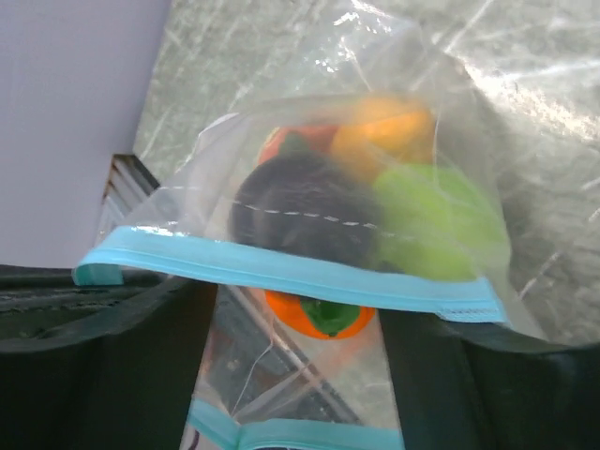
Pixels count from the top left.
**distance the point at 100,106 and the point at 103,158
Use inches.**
3.4 inches

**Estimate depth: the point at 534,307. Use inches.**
9.1 inches

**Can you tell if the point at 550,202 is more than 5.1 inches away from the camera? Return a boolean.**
True

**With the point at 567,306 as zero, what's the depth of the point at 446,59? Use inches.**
1.4 inches

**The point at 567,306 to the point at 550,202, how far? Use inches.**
2.5 inches

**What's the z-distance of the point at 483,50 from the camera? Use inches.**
9.5 inches

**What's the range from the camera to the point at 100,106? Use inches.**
20.3 inches

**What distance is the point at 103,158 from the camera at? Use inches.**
22.4 inches

